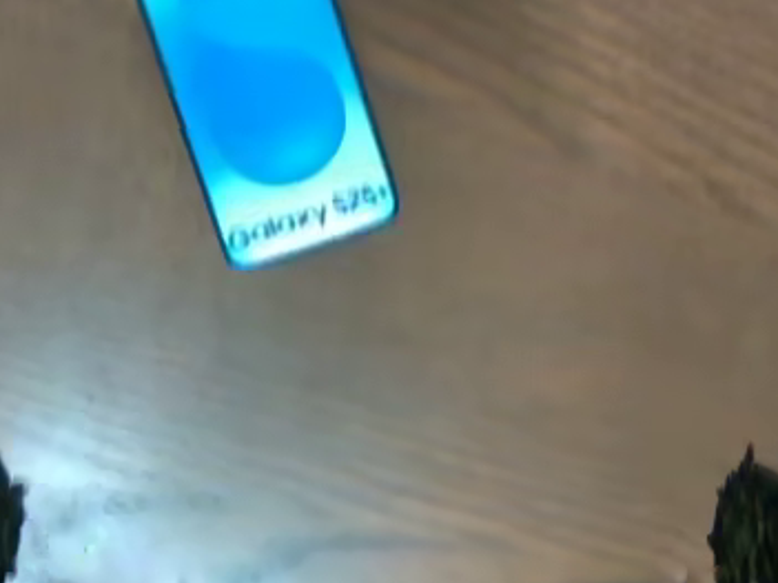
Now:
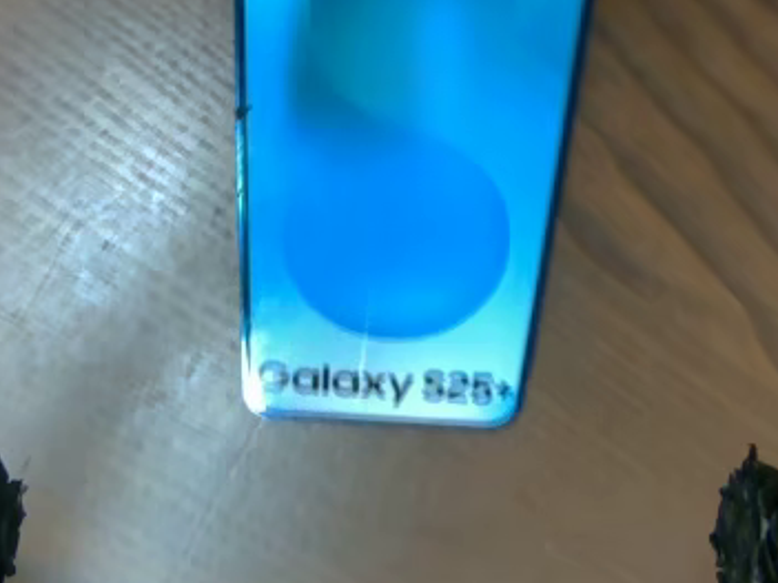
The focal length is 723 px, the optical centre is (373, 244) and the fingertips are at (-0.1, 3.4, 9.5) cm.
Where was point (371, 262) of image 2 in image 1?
[269, 134]
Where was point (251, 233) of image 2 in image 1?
[194, 148]
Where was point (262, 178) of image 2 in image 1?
[192, 107]
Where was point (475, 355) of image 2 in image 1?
[355, 172]
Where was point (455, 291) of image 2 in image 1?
[324, 133]
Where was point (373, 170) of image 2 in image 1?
[249, 77]
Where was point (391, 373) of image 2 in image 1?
[310, 206]
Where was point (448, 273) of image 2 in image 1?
[315, 124]
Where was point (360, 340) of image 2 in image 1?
[283, 189]
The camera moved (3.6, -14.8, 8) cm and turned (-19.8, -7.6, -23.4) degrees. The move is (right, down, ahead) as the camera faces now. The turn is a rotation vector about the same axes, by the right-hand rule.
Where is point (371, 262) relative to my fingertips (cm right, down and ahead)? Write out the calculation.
Match in image 1: (269, 134)
Lens distortion: small
Without the rotation = (269, 134) rotated by (19.8, 7.6, 23.4) degrees = (470, -157)
Disparity in y = -157 - 262 = -419 px
Pixels from centre = -157 - 244 = -401 px
Depth = (focal length * move down - pixels from centre * move ahead) / disparity = (723 * (-14.8) - (-401) * 8) / (-419) = (-10700.4 - (-3208)) / (-419) = -7492.4 / (-419) = 17.9 cm
Right of the camera = (x - centre x) * depth / focal length = (371 - 373) * 17.9 / 723 = 0.0 cm
Down from the camera = (y - centre y) * depth / focal length = (262 - 244) * 17.9 / 723 = 0.4 cm
Offset = (right, down, depth) - fingertips = (0.0, 0.4, 17.9) - (-0.1, 3.4, 9.5) = (0.1, -3.0, 8.4) cm
If I closed now, would that point be between the fingertips? no
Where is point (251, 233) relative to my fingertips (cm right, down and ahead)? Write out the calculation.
Match in image 1: (194, 148)
Lens distortion: small
Without the rotation = (194, 148) rotated by (19.8, 7.6, 23.4) degrees = (388, -172)
Disparity in y = -172 - 233 = -405 px
Pixels from centre = -172 - 244 = -416 px
Depth = (focal length * move down - pixels from centre * move ahead) / disparity = (723 * (-14.8) - (-416) * 8) / (-405) = (-10700.4 - (-3328)) / (-405) = -7372.4 / (-405) = 18.2 cm
Right of the camera = (x - centre x) * depth / focal length = (251 - 373) * 18.2 / 723 = -3.1 cm
Down from the camera = (y - centre y) * depth / focal length = (233 - 244) * 18.2 / 723 = -0.3 cm
Offset = (right, down, depth) - fingertips = (-3.1, -0.3, 18.2) - (-0.1, 3.4, 9.5) = (-3.0, -3.7, 8.7) cm
If I closed now, would that point be between the fingertips? no
